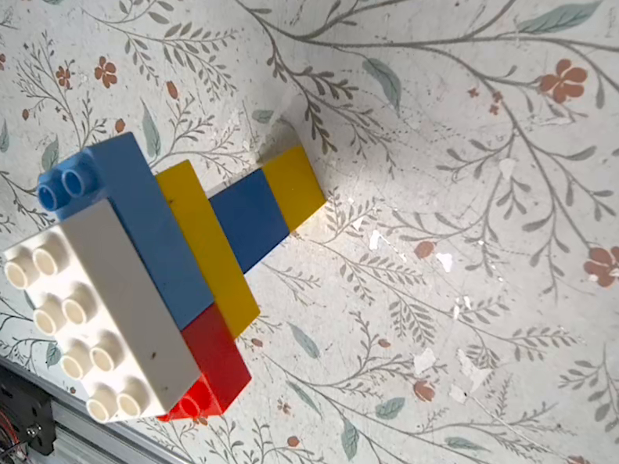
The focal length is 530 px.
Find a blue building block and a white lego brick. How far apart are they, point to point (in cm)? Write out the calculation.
Blue building block: pixel (246, 209), depth ~ 22.1 cm
White lego brick: pixel (79, 271), depth ~ 15.5 cm
Difference across the image ~ 4.2 cm
Depth difference = 22.1 - 15.5 = 6.6 cm
Distance = sqrt(difference across the image**2 + depth difference**2) = sqrt(4.2**2 + 6.6**2) = 7.8 cm
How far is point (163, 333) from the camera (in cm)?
17.1
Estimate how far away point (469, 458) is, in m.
0.29
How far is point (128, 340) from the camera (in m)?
0.16
